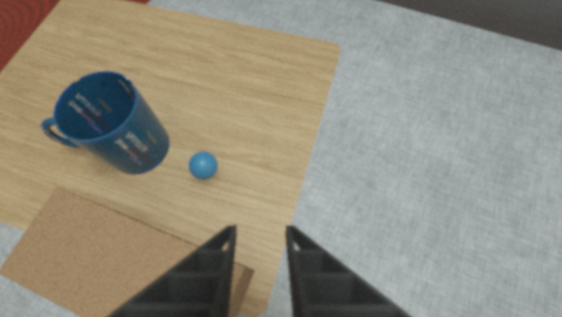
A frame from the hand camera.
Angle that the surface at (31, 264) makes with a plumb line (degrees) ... 90°
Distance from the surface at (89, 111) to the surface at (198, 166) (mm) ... 164 millimeters
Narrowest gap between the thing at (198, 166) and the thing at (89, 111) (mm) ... 47 millimeters
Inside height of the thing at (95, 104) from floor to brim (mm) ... 103 millimeters
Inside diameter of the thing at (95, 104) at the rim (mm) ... 92 millimeters
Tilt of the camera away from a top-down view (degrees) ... 25°
